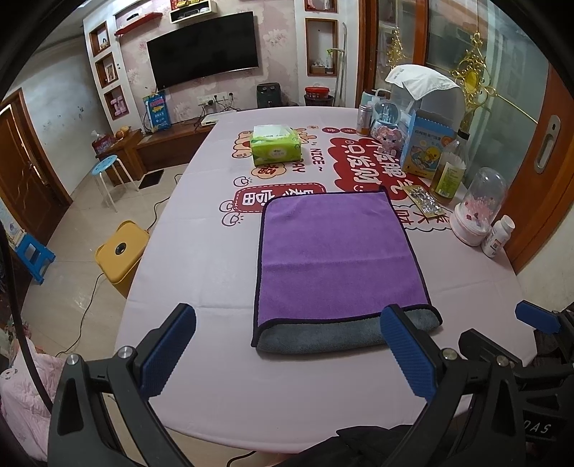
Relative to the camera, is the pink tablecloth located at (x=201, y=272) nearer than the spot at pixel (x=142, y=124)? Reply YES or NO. YES
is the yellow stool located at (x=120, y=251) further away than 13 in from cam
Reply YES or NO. YES
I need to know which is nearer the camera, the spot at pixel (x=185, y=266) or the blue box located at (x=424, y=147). the spot at pixel (x=185, y=266)
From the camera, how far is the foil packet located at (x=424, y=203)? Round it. 0.46 m
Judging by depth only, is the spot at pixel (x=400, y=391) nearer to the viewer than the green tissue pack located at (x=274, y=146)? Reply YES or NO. YES
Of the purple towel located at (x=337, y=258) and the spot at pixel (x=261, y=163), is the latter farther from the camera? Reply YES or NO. YES
